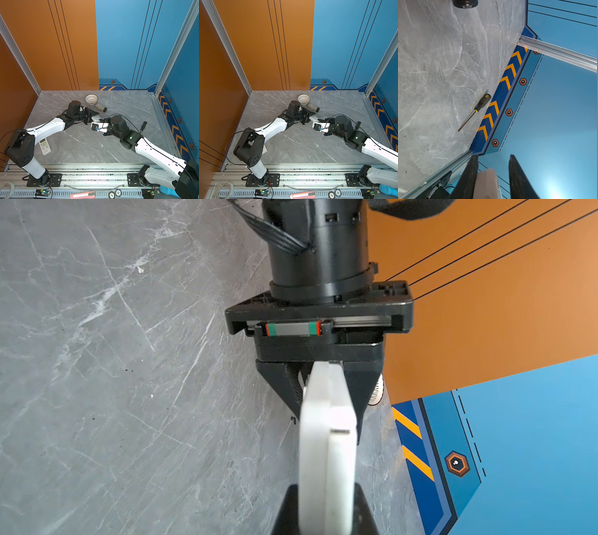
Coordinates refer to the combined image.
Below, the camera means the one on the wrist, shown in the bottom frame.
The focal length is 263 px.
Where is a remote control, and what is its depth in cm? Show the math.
Location: (325, 445)
Opposite edges: (298, 475), (354, 476)
Size in the image = √((354 - 298)² + (476 - 475)²) = 56 px
True size ≈ 1.4 cm
Distance = focal length · true size / size in the image = 263 · 1.4 / 56 = 6.6 cm
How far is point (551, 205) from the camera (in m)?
0.458
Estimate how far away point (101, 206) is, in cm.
28.9
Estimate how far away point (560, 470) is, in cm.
43.7
